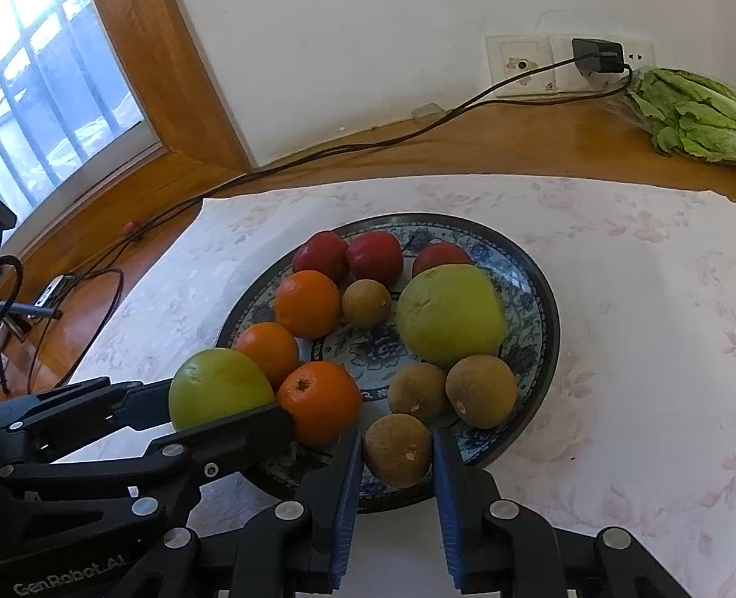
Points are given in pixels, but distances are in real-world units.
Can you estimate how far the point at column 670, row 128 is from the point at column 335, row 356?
approx. 39.5 centimetres
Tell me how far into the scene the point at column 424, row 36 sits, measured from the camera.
approx. 37.6 centimetres
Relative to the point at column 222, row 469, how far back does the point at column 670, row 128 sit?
approx. 15.7 centimetres
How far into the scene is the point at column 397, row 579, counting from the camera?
approx. 10.9 centimetres
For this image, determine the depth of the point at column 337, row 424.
approx. 13.9 centimetres
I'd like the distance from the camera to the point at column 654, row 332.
approx. 14.3 centimetres
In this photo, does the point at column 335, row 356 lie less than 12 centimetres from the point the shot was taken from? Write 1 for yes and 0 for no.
0
